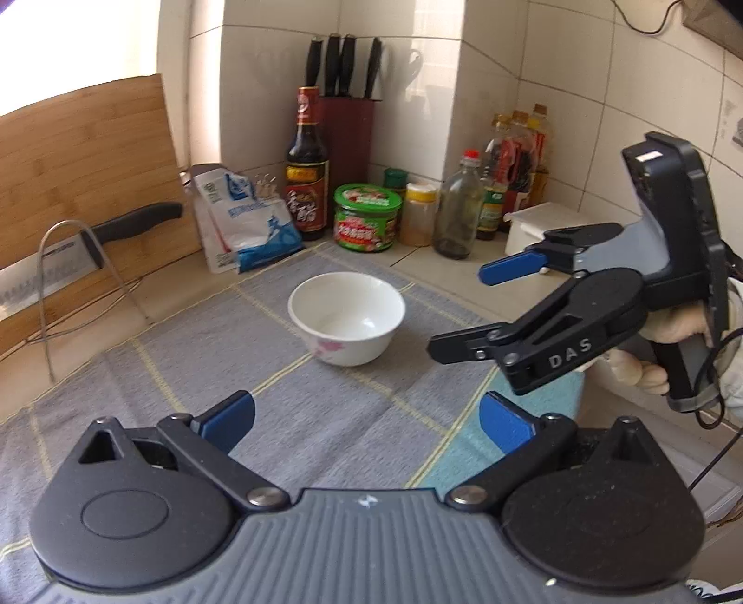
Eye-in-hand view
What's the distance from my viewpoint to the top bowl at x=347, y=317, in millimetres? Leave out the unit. 377
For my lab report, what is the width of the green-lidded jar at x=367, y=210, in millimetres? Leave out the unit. 94
